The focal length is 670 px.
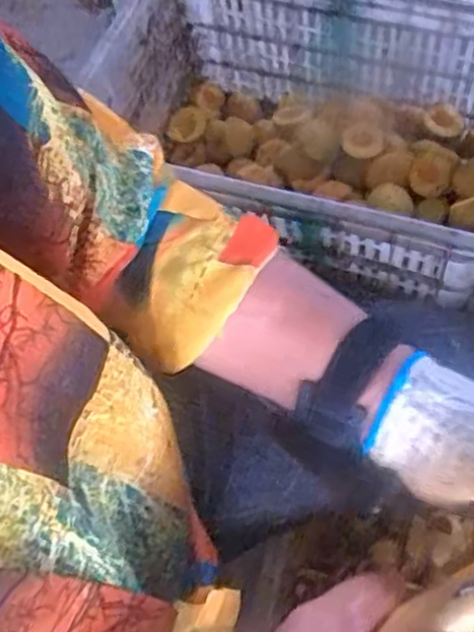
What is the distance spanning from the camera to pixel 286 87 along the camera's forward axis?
1.04 meters

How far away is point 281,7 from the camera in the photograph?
891mm

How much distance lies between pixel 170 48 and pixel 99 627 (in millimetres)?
856

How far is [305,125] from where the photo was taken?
37.09 inches

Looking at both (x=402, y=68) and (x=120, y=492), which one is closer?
(x=120, y=492)

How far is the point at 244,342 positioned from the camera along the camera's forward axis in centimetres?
33.3

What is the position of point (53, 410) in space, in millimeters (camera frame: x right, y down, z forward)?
(-68, 34, 274)

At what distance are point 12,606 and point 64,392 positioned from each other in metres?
0.07

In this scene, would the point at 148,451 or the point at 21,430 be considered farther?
the point at 148,451

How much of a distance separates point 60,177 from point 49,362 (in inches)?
3.23

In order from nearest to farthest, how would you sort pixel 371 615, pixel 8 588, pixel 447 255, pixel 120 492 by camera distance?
pixel 8 588, pixel 371 615, pixel 120 492, pixel 447 255

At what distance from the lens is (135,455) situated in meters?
0.32

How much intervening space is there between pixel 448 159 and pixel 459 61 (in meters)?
0.16

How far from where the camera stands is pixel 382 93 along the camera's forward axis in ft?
3.23

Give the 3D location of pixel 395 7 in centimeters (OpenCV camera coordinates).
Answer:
(20.9, -40.8, 82.5)

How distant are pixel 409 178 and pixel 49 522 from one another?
2.273ft

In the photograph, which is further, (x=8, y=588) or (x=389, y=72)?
(x=389, y=72)

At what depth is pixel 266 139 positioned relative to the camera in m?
1.02

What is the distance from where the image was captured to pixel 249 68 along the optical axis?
103.6 centimetres

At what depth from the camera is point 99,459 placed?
0.30 metres

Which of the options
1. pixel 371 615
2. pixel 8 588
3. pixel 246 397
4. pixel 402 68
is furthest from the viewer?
pixel 402 68

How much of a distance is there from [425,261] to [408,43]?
0.37 meters

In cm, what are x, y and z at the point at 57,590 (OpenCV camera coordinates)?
(-6.3, 10.0, 27.2)
